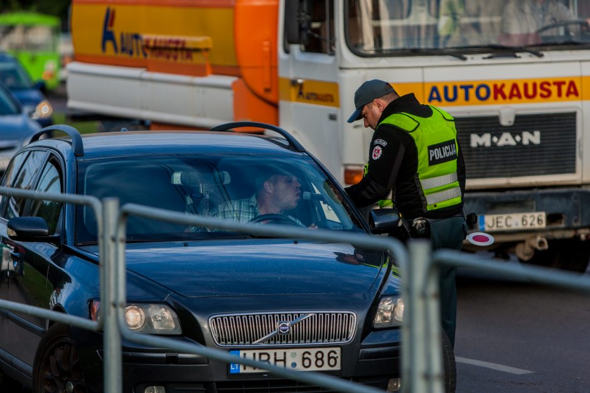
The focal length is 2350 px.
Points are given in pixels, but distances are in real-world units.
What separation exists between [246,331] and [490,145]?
380 inches

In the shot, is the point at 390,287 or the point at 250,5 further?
the point at 250,5

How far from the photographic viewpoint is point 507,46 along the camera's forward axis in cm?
1934

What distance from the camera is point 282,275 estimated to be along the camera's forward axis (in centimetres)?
1061

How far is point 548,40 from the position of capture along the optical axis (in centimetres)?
1956

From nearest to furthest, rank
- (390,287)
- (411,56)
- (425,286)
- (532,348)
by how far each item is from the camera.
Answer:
(425,286)
(390,287)
(532,348)
(411,56)

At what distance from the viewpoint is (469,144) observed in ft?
63.1

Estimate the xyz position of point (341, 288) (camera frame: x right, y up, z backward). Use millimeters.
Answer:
(208, -410, -10477)

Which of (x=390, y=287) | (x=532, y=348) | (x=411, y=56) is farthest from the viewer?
(x=411, y=56)

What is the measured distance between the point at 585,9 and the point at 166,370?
10835 millimetres

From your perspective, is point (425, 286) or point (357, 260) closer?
point (425, 286)

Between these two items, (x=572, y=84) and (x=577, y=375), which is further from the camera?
(x=572, y=84)

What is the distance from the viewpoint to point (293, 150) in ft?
45.0

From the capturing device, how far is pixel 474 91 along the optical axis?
1898 centimetres

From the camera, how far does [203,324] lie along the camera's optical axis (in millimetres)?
9891

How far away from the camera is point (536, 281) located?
599cm

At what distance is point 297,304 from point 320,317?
131 millimetres

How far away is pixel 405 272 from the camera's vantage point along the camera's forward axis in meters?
6.47

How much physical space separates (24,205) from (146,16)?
44.3 feet

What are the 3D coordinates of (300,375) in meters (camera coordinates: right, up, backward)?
(0.02, -0.57, -7.44)

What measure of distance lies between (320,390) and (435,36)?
9997 millimetres

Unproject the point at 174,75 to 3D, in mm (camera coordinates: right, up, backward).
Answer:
(-1307, 1307, -25453)

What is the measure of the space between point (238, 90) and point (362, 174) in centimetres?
391
